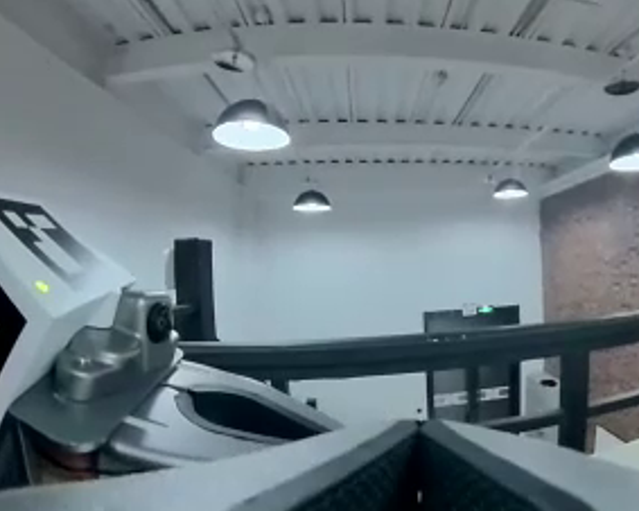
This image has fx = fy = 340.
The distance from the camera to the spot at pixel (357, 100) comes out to three hundred fifty centimetres.
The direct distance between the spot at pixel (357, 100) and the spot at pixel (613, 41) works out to two hundred fifty-three centimetres.
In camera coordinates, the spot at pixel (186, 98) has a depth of three hundred fifty-three centimetres.
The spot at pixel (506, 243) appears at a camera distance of five hundred seventeen centimetres.
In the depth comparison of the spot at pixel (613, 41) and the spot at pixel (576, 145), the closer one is the spot at pixel (613, 41).
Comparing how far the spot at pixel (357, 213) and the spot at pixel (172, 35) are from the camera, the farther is the spot at pixel (357, 213).
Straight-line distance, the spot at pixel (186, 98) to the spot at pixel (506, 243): five hundred nine centimetres.
